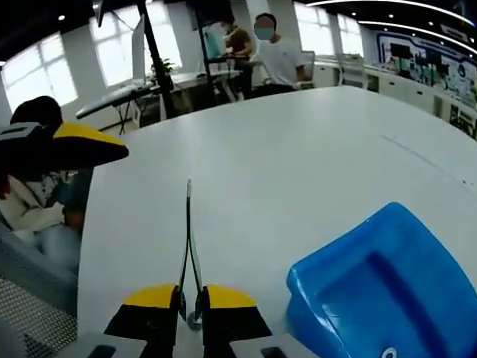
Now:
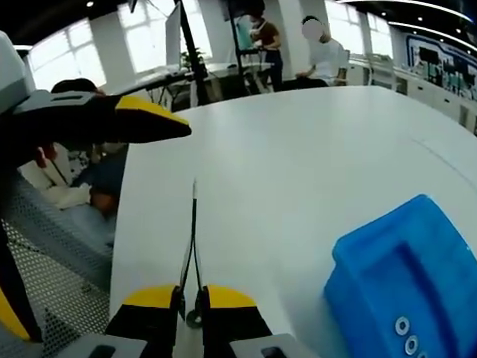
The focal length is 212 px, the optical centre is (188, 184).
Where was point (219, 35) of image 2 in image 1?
[189, 45]
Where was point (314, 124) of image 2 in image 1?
[280, 131]
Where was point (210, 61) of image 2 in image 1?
[180, 71]
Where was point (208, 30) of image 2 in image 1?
[178, 40]
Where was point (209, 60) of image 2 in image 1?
[179, 70]
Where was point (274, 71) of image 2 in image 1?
[243, 78]
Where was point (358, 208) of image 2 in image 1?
[325, 218]
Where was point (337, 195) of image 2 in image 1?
[302, 206]
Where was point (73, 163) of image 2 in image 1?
[45, 182]
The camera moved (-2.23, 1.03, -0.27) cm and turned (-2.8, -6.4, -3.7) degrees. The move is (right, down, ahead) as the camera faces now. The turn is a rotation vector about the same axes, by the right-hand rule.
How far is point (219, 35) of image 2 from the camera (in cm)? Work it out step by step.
Same point in image 1: (189, 45)
Lens distortion: too large to triangulate
Estimated depth: about 345.0 cm
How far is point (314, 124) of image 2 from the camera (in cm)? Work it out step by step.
Same point in image 1: (280, 131)
Lens distortion: too large to triangulate
Estimated depth: about 35.2 cm
